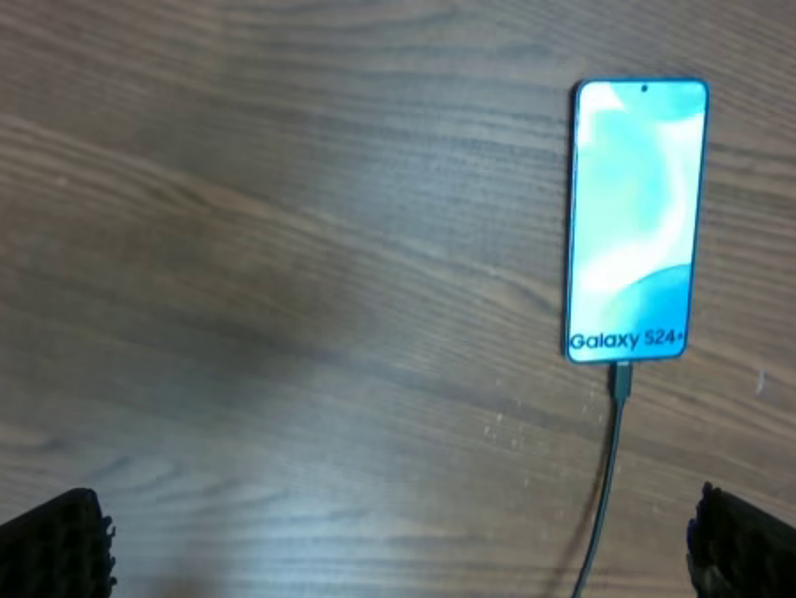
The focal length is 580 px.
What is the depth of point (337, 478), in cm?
34.7
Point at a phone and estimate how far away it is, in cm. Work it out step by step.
Pixel: (640, 116)
Edges: (630, 359), (641, 79)
Apparent span = sqrt((641 - 630)^2 + (359 - 79)^2) = 280 px
True span ≈ 15.5 cm
Depth = focal length * true span / apparent span = 580 * 15.5 / 280 = 32.1 cm
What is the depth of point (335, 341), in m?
0.33
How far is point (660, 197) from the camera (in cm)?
32.0
